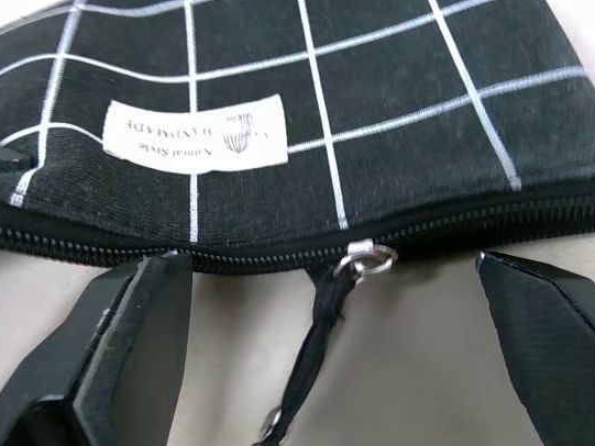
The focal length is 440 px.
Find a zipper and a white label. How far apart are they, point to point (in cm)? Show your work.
Zipper: pixel (520, 221), depth ≈ 10.2 cm
White label: pixel (240, 137), depth ≈ 12.0 cm
Offset across the image ≈ 7.2 cm
Depth offset = 12.0 - 10.2 = 1.8 cm
Straight-line distance = √(offset across the image² + depth offset²) = √(7.2² + 1.8²) = 7.4 cm
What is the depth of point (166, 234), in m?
0.10
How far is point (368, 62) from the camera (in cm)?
12.3
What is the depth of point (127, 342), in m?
0.06
